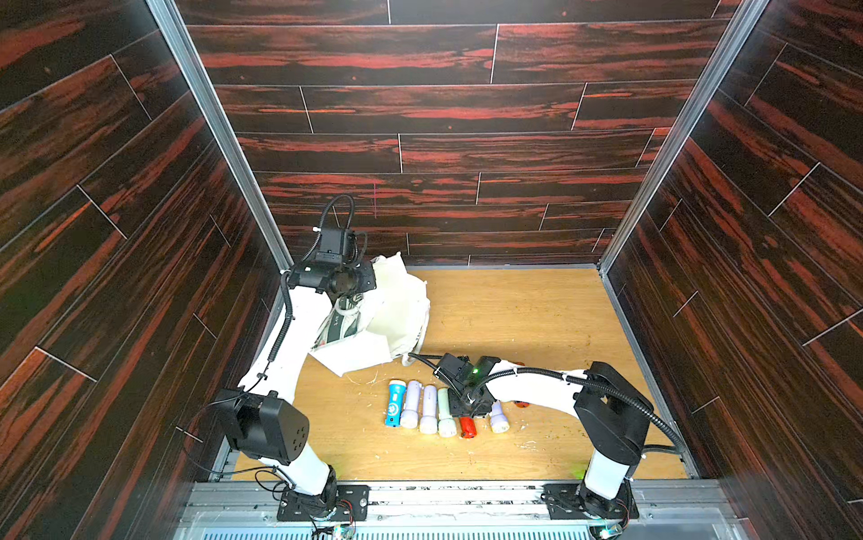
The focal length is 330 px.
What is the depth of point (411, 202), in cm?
101.4
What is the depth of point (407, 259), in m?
1.225
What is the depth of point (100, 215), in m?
0.555
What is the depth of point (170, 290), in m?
0.702
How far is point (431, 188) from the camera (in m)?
0.981
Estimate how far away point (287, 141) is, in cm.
88.2
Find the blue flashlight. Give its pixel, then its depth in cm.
(396, 392), 88.4 cm
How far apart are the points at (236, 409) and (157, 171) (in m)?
0.552
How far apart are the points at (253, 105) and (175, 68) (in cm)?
15.5
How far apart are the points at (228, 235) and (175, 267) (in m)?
0.212
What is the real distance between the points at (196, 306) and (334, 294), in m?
0.449
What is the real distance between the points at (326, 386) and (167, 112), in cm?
73.6
